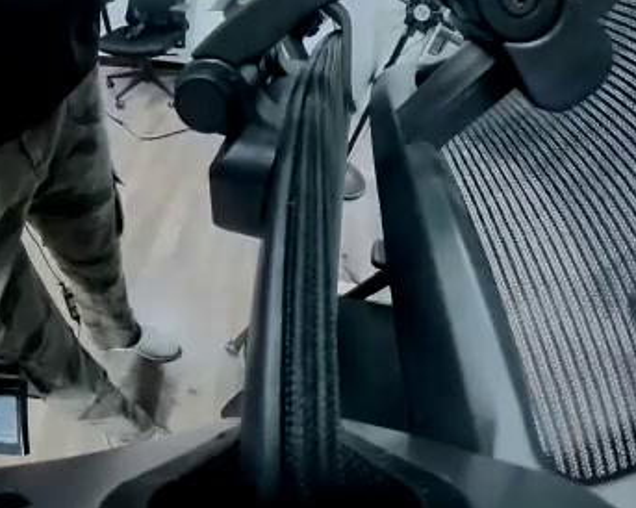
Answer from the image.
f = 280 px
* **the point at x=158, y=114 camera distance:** 63.7 in
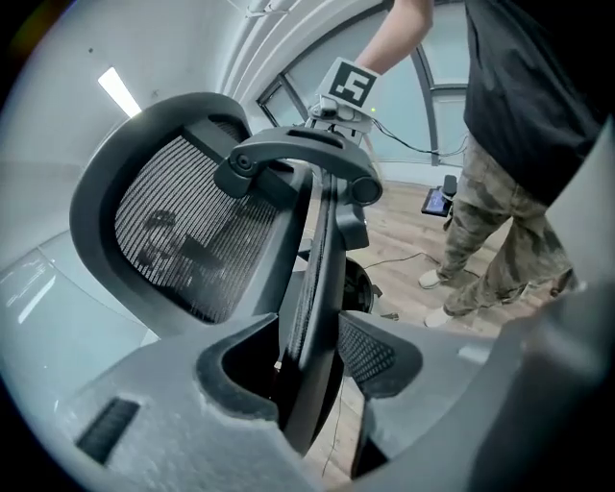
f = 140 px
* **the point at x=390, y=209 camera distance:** 52.0 in
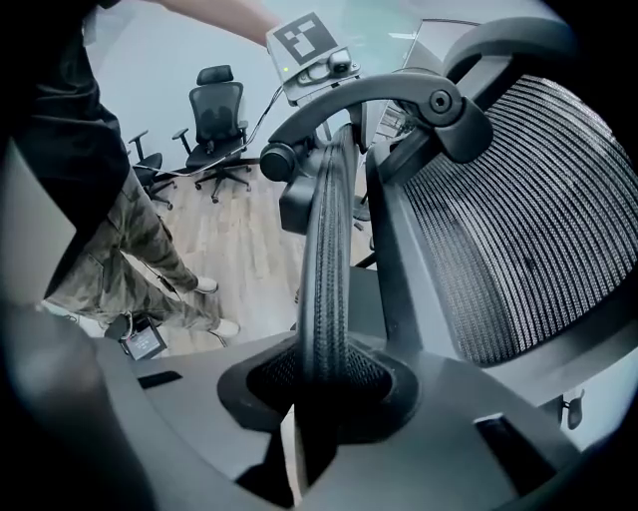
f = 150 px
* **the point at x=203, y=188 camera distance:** 54.6 in
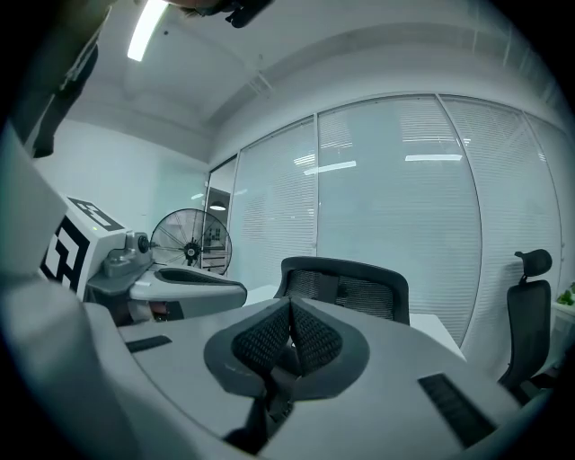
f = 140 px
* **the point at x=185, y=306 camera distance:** 3.0 in
